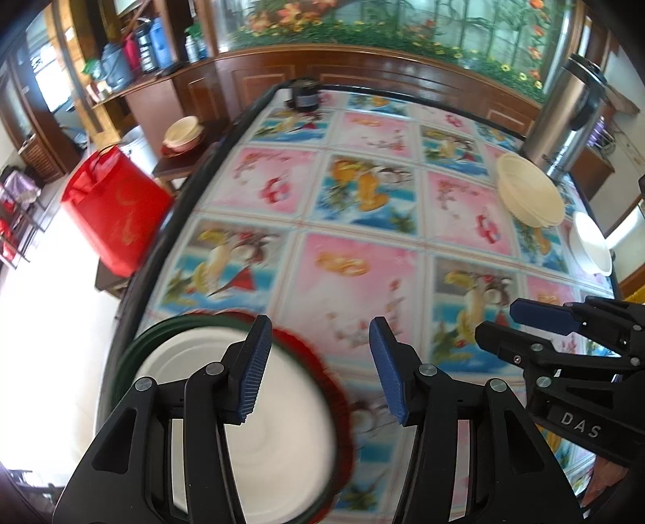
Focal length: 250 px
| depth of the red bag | 38.7 cm |
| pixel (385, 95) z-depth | 44.6 cm |
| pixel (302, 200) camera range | 30.0 cm |
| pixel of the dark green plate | (132, 347) |
